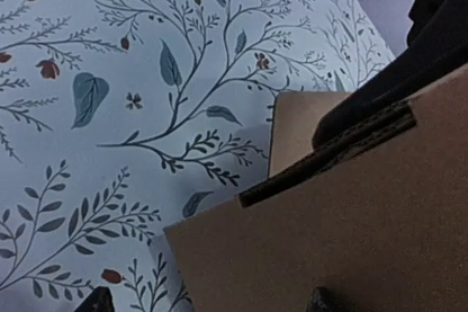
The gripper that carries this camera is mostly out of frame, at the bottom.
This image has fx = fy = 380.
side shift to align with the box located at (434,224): 4 cm right
